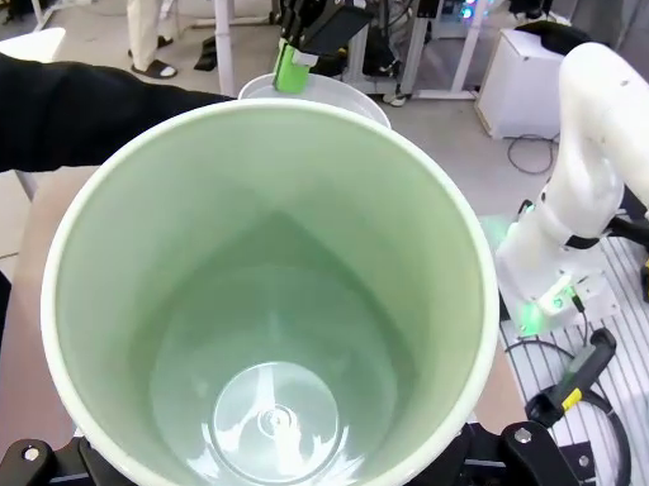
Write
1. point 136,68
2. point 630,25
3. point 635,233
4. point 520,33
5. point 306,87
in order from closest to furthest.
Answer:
point 306,87, point 635,233, point 520,33, point 136,68, point 630,25

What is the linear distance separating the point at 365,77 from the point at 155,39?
1131 millimetres

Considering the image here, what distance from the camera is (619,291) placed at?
0.75m

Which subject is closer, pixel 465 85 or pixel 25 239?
pixel 25 239

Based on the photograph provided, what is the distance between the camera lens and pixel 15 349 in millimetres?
448

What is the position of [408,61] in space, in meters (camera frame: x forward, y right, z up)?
(2.035, 0.403, 0.856)

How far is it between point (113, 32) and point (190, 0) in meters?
0.63

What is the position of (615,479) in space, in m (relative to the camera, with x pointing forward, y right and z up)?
(0.537, 0.448, -0.360)

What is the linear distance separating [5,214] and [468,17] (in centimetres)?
297.4

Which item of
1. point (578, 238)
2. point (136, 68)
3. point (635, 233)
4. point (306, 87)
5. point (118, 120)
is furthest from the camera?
point (136, 68)

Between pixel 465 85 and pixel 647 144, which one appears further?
pixel 465 85

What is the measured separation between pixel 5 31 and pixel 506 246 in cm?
358.6

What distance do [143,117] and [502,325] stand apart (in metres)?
0.60

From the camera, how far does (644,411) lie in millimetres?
604

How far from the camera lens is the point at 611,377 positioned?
641mm

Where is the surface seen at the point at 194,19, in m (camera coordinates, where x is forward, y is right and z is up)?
(2.672, -0.837, 1.460)

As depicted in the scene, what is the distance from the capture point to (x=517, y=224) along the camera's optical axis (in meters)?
0.71

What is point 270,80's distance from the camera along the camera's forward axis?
35.8 centimetres

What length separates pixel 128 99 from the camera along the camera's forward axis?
0.41m

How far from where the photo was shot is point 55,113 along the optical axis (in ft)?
1.23

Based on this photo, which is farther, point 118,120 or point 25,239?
point 25,239

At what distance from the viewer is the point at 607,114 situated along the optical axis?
463mm

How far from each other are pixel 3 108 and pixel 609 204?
2.371 ft
